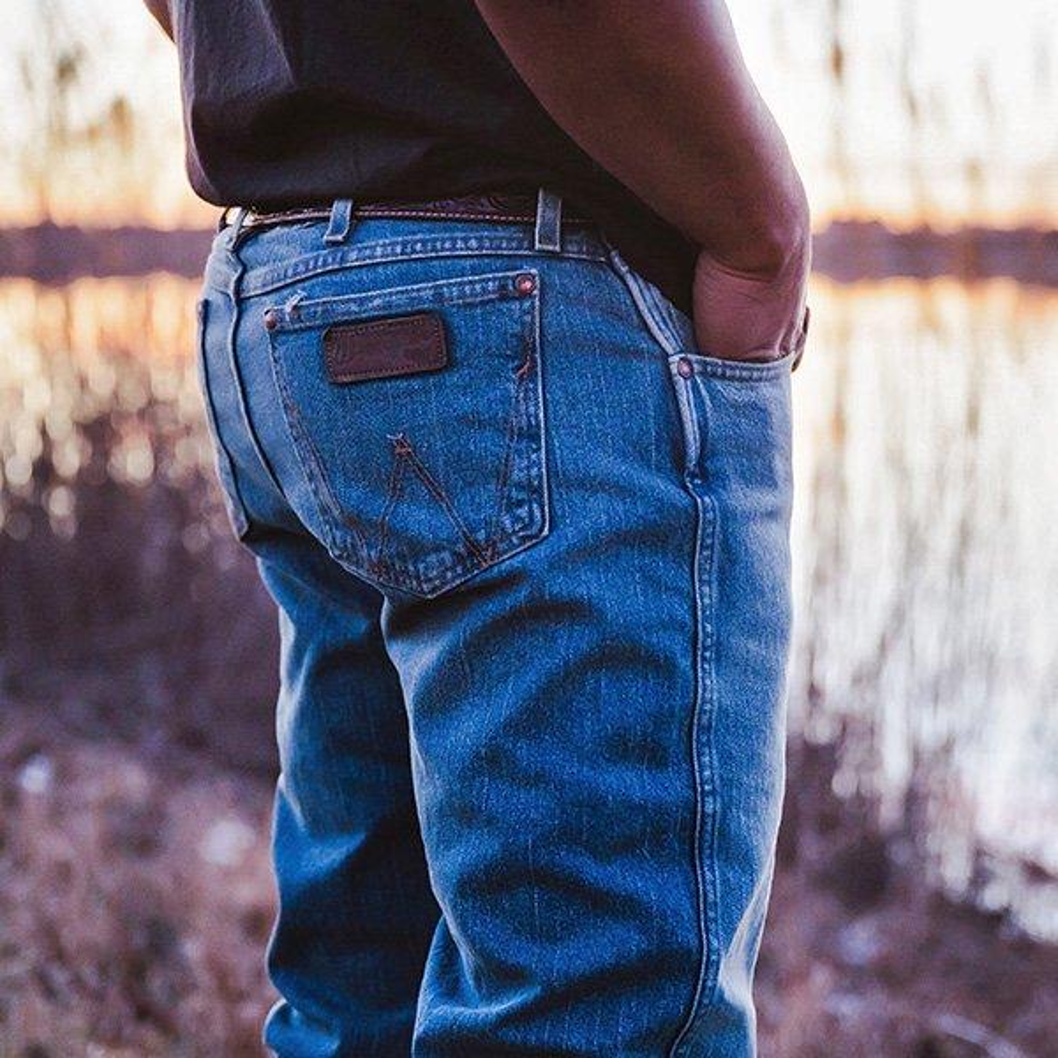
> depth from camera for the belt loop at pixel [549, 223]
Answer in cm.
140.4cm
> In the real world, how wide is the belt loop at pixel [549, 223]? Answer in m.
0.016m
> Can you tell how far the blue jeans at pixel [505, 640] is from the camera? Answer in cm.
138.5cm
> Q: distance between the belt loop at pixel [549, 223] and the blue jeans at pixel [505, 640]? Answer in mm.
264mm
